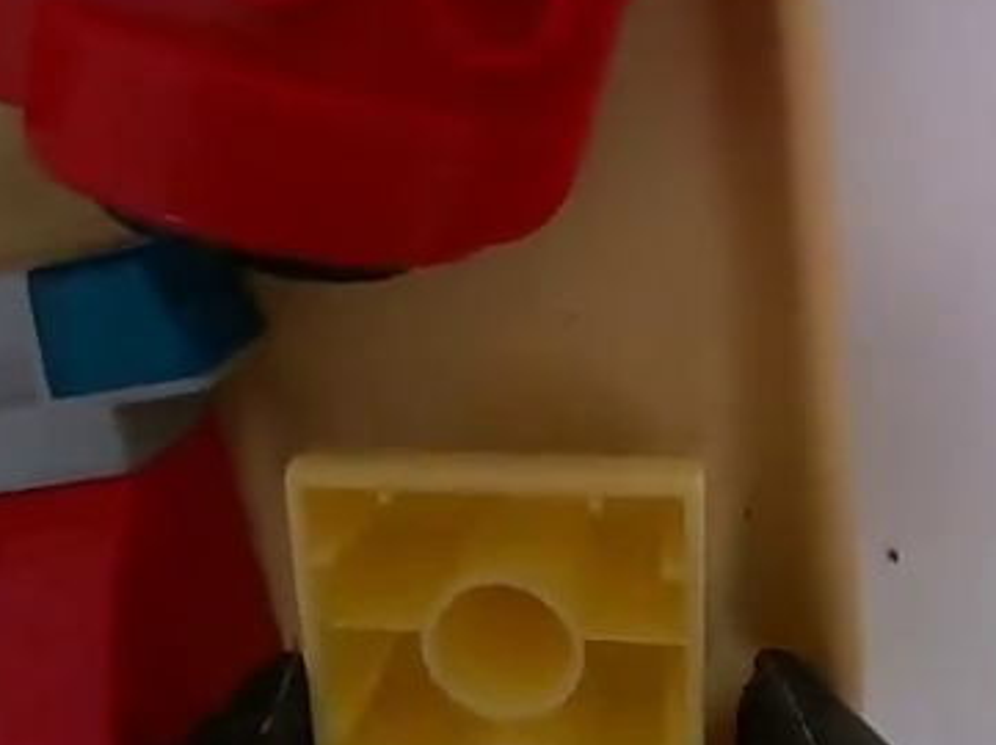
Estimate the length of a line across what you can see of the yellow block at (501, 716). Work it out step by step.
Actual size ≈ 3.1 cm
Edges: (315, 716), (702, 716)
Size in pixels = 702 - 315 = 387 px
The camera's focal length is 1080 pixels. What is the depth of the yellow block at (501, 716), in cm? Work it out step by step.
Depth = focal length · actual size / size in pixels = 1080 · 3.1 / 387 = 8.7 cm
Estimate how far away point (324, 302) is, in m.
0.104
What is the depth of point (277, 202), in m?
0.071
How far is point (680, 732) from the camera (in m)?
0.086
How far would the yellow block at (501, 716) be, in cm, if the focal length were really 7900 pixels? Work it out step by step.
Depth = focal length · actual size / size in pixels = 7900 · 3.1 / 387 = 63.3 cm
